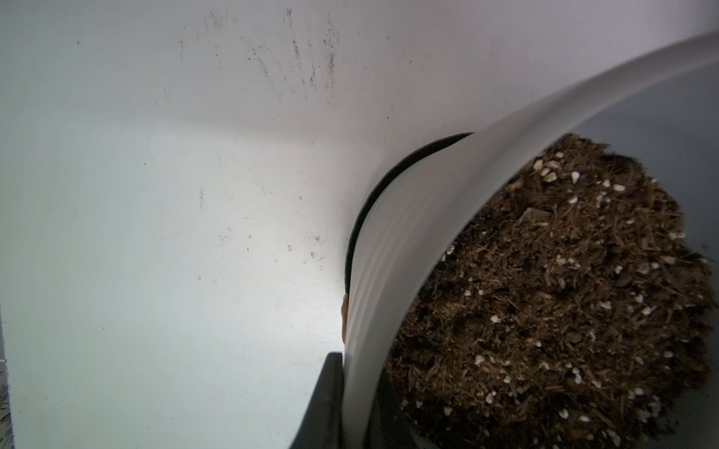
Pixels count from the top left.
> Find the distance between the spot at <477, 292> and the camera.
Approximately 12.3 centimeters.
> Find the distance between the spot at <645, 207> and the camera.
Approximately 11.5 centimeters.
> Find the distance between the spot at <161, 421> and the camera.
Approximately 25.3 centimeters.
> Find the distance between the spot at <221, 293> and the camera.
Approximately 23.6 centimeters.
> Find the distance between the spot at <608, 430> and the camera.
Approximately 12.6 centimeters.
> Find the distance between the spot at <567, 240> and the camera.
Approximately 11.8 centimeters.
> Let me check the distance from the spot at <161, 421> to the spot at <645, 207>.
It comes to 40.6 centimeters.
